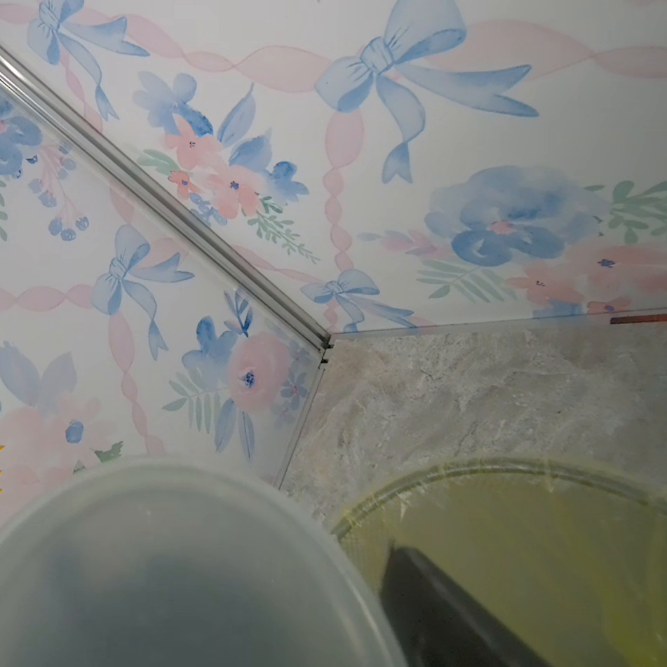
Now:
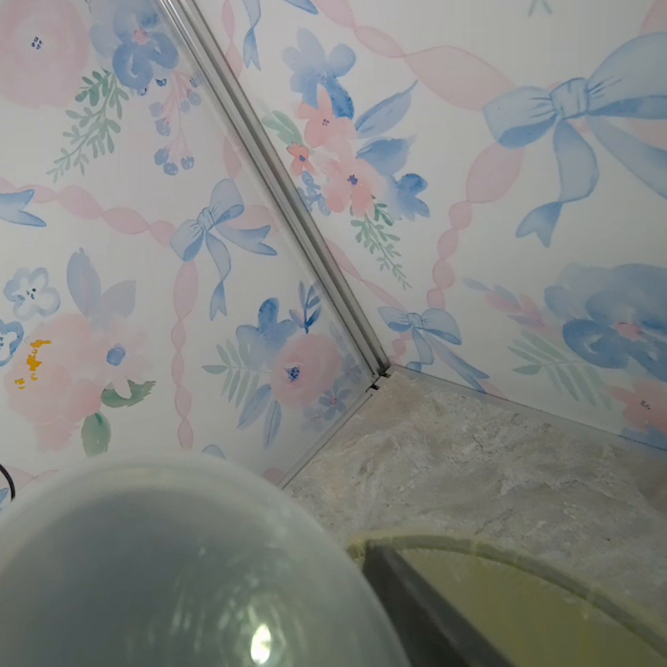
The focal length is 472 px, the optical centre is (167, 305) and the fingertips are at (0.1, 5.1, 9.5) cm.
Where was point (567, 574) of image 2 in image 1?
[526, 456]
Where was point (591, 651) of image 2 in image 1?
[567, 518]
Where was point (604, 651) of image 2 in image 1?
[576, 512]
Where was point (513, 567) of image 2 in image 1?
[479, 473]
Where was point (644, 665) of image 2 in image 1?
[610, 510]
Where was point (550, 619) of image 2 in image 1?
[526, 505]
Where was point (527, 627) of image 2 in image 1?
[514, 522]
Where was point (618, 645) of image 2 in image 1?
[584, 502]
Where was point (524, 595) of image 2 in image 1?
[498, 494]
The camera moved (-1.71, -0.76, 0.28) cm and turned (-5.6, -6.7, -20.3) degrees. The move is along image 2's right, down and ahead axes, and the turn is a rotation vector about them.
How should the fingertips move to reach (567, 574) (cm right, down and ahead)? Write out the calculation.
In image 1: (526, 456)
Lens distortion: small, but non-square pixels can throw off triangulation
Estimated depth ≈ 22.9 cm
Right of the camera ≈ 19.5 cm
Down from the camera ≈ 12.2 cm
Offset = (right, down, depth) - fingertips = (19.5, 12.2, 22.9) - (0.1, 5.1, 9.5) = (19.4, 7.1, 13.4) cm
If I closed now, would that point be between the fingertips? no
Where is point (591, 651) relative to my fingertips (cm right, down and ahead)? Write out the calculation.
In image 1: (567, 518)
Lens distortion: small, but non-square pixels can throw off triangulation
Estimated depth ≈ 21.8 cm
Right of the camera ≈ 19.7 cm
Down from the camera ≈ 15.0 cm
Offset = (right, down, depth) - fingertips = (19.7, 15.0, 21.8) - (0.1, 5.1, 9.5) = (19.6, 9.9, 12.3) cm
If I closed now, would that point be between the fingertips? no
